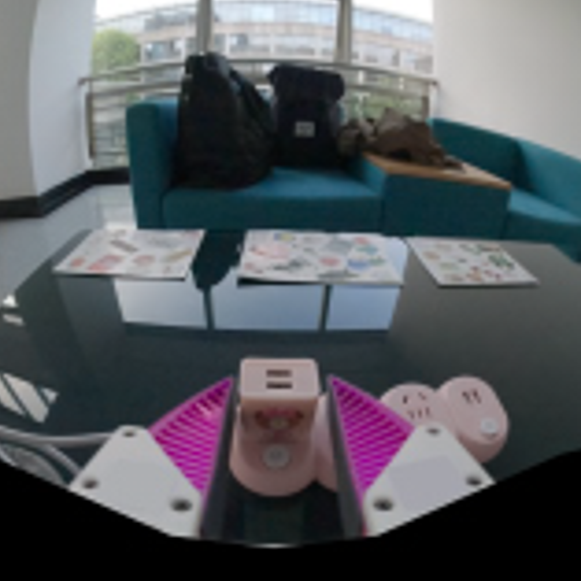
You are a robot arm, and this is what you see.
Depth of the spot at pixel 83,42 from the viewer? about 1.81 m
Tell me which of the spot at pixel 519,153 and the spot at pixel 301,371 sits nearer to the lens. the spot at pixel 301,371
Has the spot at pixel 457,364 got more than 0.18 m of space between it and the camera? yes
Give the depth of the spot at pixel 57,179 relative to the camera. about 2.09 m
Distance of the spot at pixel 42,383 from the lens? about 0.22 m
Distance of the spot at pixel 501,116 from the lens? about 1.52 m
